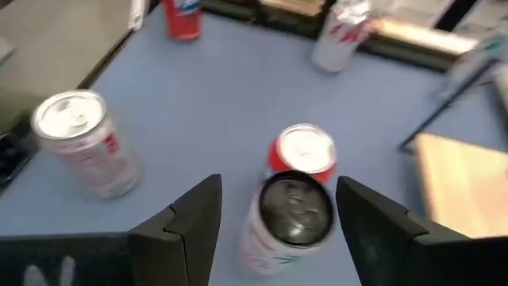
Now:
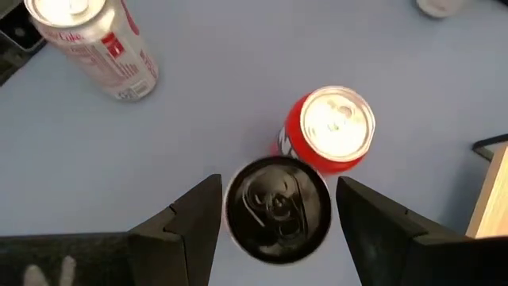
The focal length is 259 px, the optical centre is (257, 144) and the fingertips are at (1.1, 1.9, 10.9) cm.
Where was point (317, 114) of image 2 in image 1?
[291, 145]
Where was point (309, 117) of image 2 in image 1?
[286, 149]
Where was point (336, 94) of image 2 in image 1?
[298, 130]
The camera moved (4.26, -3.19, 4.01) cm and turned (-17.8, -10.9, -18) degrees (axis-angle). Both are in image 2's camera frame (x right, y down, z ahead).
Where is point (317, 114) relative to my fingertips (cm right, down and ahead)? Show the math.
Match in image 1: (291, 145)
Lens distortion: small
With the camera's turn undone = (291, 145) rotated by (17.8, 10.9, 18) degrees = (356, 81)
Parallax in x = 356 − 317 = 39 px
Pixels from centre = 356 − 257 = 99 px
Depth = (focal length × move right − pixels from centre × move ahead) ÷ parallax = (259 × 4.26 − 99 × 4.01) ÷ 39 = (1103.34 − 396.99) ÷ 39 = 706.35 ÷ 39 = 18.1 cm
Right of the camera = (x − centre x) × depth ÷ focal length = (317 − 257) × 18.1 ÷ 259 = 4.2 cm
Down from the camera = (y − centre y) × depth ÷ focal length = (114 − 144) × 18.1 ÷ 259 = -2.1 cm
From the fingertips = (right, down, depth) − fingertips = (4.2, -2.1, 18.1) − (1.1, 1.9, 10.9) = (3.1, -4.0, 7.2) cm
If I closed now, would that point be between the fingertips? no
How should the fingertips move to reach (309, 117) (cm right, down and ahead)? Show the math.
Match in image 1: (286, 149)
Lens distortion: small
With the camera's turn undone = (286, 149) rotated by (17.8, 10.9, 18) degrees = (349, 84)
Parallax in x = 349 − 309 = 40 px
Pixels from centre = 349 − 257 = 92 px
Depth = (focal length × move right − pixels from centre × move ahead) ÷ parallax = (259 × 4.26 − 92 × 4.01) ÷ 40 = (1103.34 − 368.92) ÷ 40 = 734.42 ÷ 40 = 18.4 cm
Right of the camera = (x − centre x) × depth ÷ focal length = (309 − 257) × 18.4 ÷ 259 = 3.7 cm
Down from the camera = (y − centre y) × depth ÷ focal length = (117 − 144) × 18.4 ÷ 259 = -1.9 cm
From the fingertips = (right, down, depth) − fingertips = (3.7, -1.9, 18.4) − (1.1, 1.9, 10.9) = (2.6, -3.8, 7.5) cm
If I closed now, would that point be between the fingertips? no
